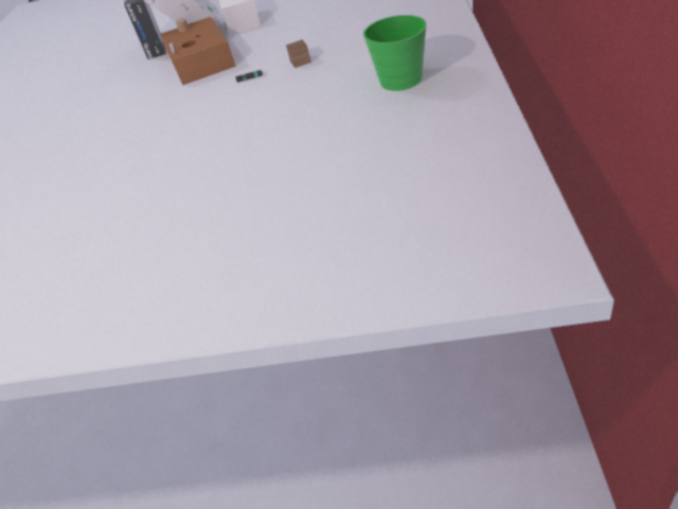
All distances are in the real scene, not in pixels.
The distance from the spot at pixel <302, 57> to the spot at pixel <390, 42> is 8 inches.
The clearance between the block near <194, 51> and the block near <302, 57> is 4 inches.
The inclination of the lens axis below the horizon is 43°.
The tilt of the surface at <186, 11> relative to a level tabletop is 90°.
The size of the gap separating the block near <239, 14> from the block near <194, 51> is 1 inch.
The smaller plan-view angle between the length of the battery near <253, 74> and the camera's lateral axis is 11°.
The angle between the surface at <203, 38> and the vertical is 89°.
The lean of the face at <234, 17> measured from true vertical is 0°.
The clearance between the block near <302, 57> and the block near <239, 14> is 7 inches.
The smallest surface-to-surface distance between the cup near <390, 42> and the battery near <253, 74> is 8 inches.
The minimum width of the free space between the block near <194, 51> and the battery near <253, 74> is 2 inches.
